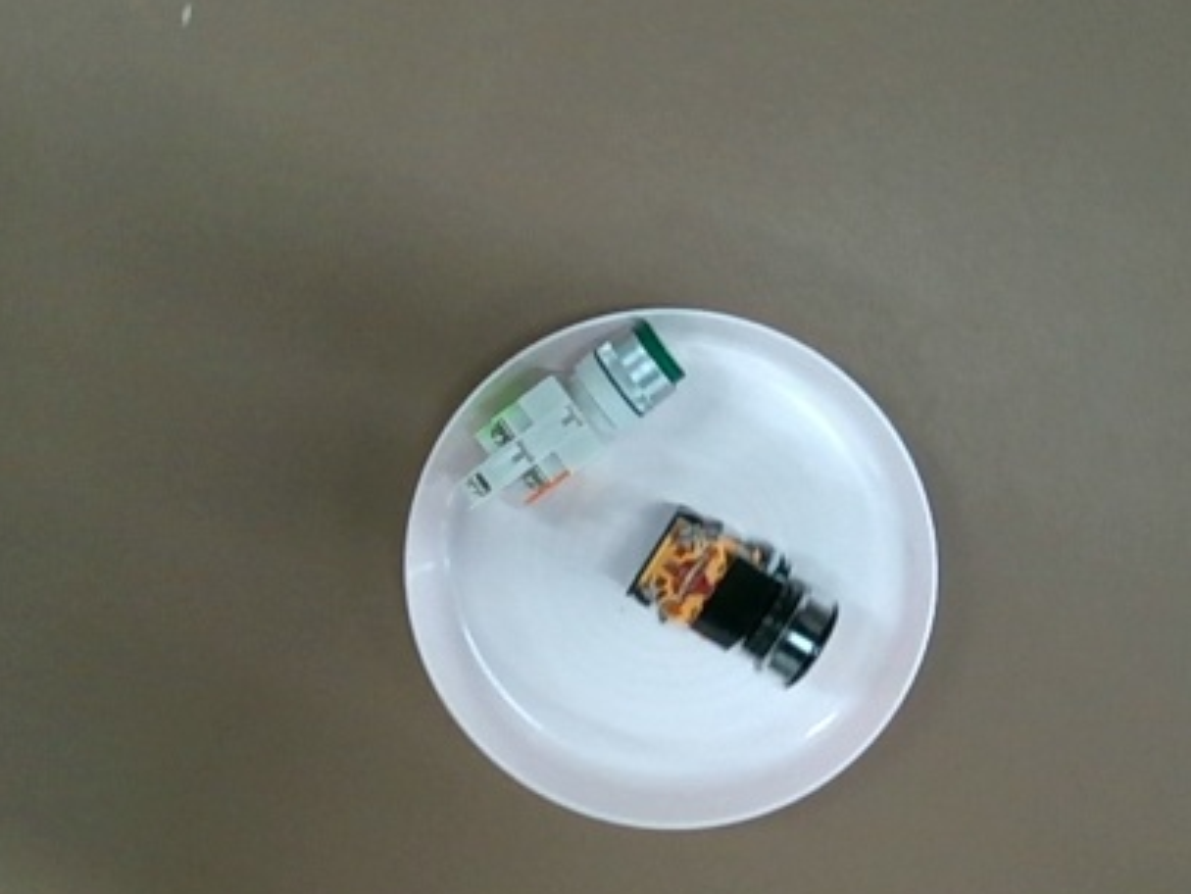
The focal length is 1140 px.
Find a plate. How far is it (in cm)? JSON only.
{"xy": [610, 707], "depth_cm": 42.0}
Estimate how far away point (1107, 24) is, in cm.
36.0
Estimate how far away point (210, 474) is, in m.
0.417
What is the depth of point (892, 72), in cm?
36.8
